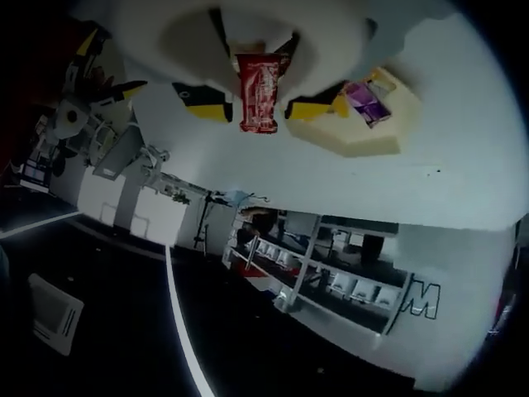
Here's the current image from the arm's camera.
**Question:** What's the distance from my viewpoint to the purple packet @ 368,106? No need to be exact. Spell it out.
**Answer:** sixteen centimetres

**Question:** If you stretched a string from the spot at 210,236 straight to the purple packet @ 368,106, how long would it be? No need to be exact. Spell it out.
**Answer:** five hundred forty-two centimetres

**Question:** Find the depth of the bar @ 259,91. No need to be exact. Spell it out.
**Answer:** eleven centimetres

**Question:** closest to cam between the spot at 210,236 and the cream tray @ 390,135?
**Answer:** the cream tray @ 390,135

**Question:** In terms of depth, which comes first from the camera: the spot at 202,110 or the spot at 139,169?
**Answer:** the spot at 202,110

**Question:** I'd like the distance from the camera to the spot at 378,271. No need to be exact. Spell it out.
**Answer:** one hundred eighty-one centimetres

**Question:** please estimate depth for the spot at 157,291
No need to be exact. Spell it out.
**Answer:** two hundred sixty centimetres

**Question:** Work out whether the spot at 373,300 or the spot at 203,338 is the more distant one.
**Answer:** the spot at 203,338

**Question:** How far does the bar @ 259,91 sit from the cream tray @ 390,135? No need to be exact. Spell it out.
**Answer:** twenty-three centimetres

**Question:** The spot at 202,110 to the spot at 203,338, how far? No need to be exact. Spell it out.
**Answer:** two hundred eighty centimetres

